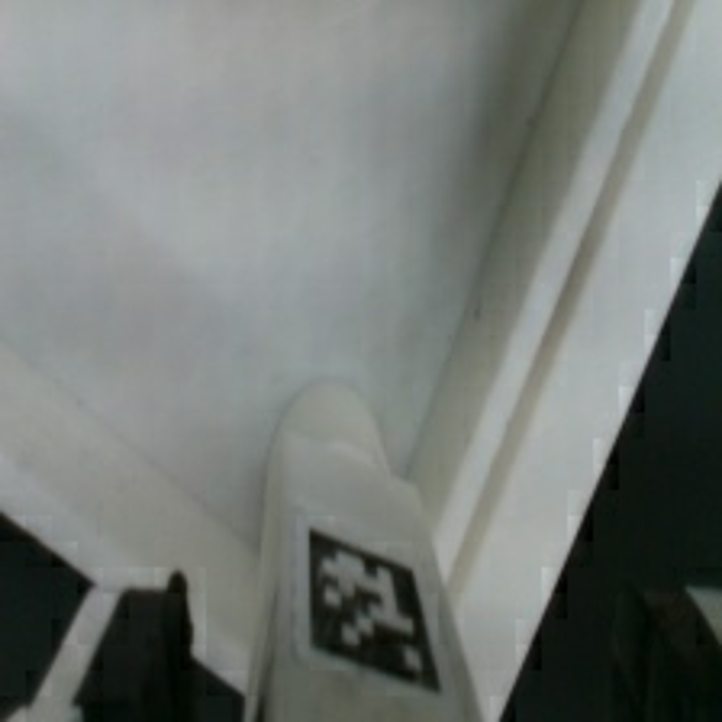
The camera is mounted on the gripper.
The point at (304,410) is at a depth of 0.136 metres.
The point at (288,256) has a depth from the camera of 0.131 metres.
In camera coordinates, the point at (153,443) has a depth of 0.134 metres.
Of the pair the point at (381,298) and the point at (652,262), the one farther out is the point at (381,298).
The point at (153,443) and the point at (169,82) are 0.052 metres apart.
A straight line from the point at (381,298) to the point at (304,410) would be 0.027 metres long.
